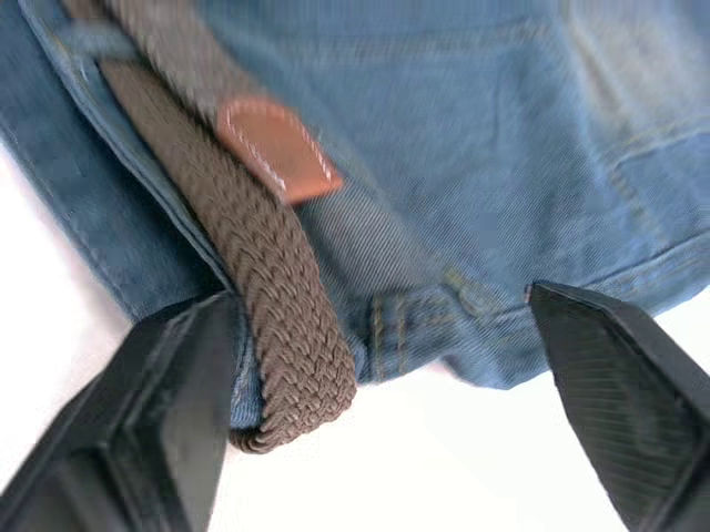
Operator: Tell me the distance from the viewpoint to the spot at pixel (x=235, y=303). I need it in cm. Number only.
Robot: 8.7
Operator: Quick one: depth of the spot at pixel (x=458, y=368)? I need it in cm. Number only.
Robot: 14.1
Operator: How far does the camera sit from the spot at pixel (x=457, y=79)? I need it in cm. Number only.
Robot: 19.4
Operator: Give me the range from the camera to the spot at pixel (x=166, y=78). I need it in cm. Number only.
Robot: 11.5
